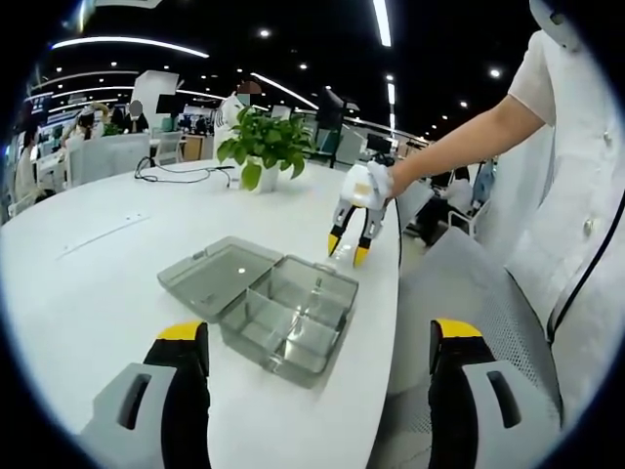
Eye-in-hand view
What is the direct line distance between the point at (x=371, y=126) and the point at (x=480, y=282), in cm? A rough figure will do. about 576 centimeters
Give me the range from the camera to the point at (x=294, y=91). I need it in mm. about 4460 millimeters
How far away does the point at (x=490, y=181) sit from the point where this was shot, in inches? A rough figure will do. about 74 inches
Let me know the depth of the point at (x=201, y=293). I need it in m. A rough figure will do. about 0.21 meters
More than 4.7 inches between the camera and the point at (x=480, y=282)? yes
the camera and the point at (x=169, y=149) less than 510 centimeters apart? yes
